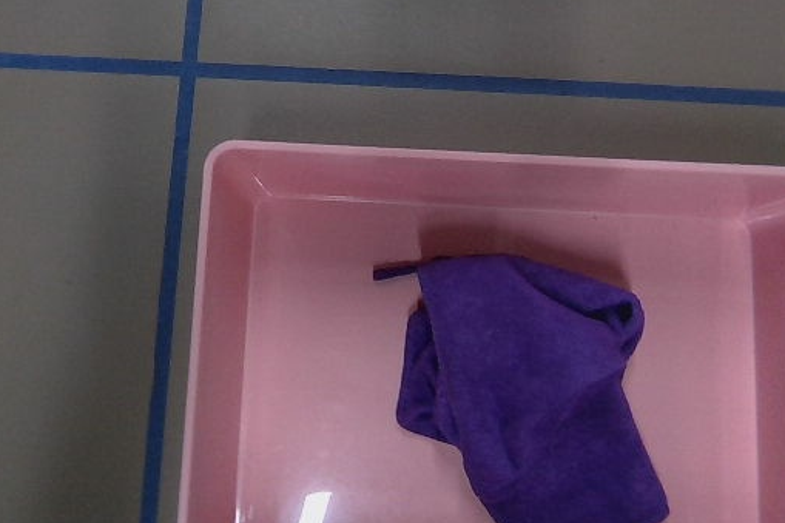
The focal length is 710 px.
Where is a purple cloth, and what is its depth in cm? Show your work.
Location: (518, 346)
Edge pixels: (409, 430), (627, 402)
Apparent size = sqrt((627 - 409)^2 + (430 - 402)^2) = 220 px
True size ≈ 12.3 cm
Distance from the camera = focal length * true size / apparent size = 710 * 12.3 / 220 = 39.7 cm
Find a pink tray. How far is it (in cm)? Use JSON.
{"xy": [307, 485], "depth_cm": 41.8}
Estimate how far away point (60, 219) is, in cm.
44.8
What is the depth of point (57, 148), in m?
0.455
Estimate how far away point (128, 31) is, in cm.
46.4
